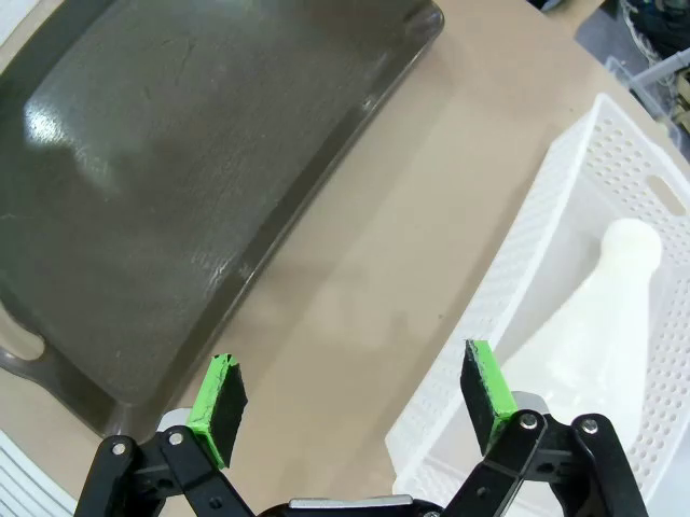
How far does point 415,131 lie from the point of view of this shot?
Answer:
Approx. 269 millimetres
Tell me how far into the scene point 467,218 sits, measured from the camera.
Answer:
Approx. 268 millimetres
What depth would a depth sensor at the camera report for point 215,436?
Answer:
Approx. 97 millimetres
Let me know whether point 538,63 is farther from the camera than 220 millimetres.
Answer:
Yes
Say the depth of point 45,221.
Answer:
Approx. 223 millimetres
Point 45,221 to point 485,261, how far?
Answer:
Approx. 321 millimetres
